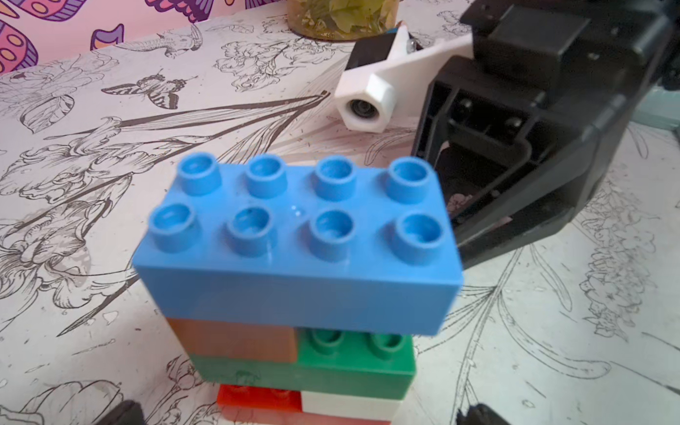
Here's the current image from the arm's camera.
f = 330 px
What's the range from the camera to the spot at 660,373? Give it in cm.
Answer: 15.4
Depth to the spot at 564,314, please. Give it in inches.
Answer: 6.7
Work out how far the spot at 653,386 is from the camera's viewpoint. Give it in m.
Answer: 0.150
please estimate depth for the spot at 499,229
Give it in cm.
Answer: 16.1
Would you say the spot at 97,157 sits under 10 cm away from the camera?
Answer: No
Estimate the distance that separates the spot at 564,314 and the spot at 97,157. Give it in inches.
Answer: 12.7
